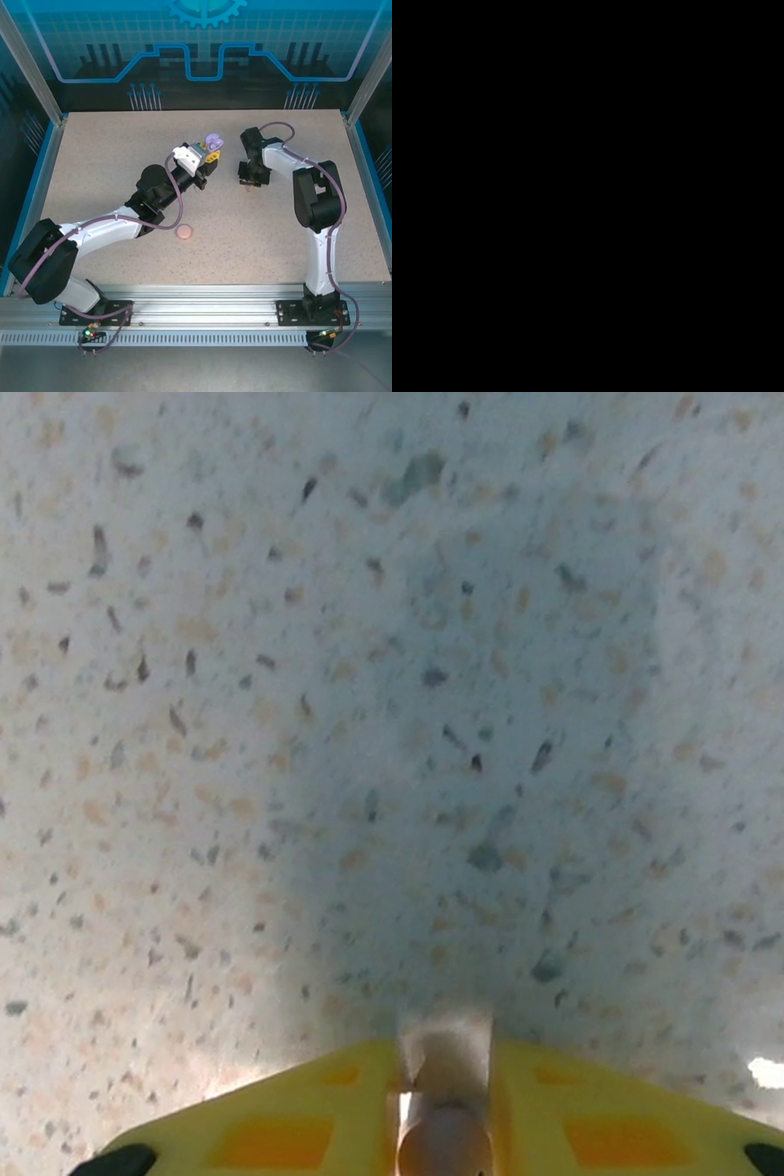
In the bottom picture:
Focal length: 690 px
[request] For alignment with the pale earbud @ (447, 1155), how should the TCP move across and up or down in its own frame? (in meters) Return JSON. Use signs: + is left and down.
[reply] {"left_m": 0.000, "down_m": 0.006}
